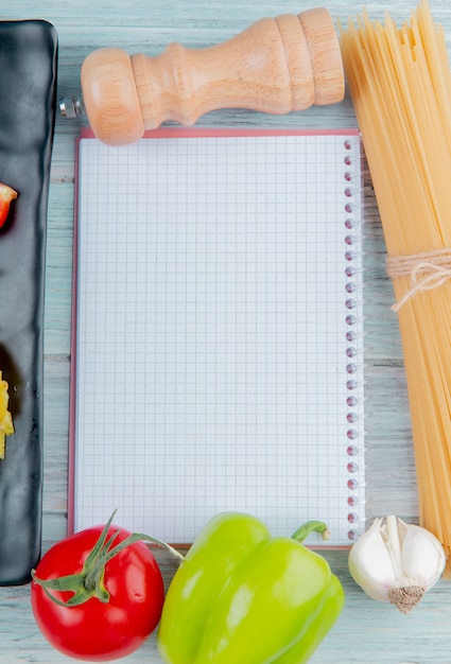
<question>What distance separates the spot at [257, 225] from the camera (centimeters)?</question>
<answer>56.1 cm</answer>
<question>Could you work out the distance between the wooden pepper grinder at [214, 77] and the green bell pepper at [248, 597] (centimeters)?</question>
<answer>24.9 cm</answer>
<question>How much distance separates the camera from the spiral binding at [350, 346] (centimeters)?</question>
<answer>55.5 cm</answer>
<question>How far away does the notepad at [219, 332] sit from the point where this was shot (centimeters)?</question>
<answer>55.7 cm</answer>
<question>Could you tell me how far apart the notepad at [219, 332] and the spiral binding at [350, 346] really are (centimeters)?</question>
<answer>6.8 cm</answer>
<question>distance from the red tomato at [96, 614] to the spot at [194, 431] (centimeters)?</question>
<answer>10.6 cm</answer>
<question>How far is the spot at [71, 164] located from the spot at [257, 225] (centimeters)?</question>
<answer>10.2 cm</answer>
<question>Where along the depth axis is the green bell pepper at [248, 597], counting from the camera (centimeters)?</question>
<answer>49.9 cm</answer>
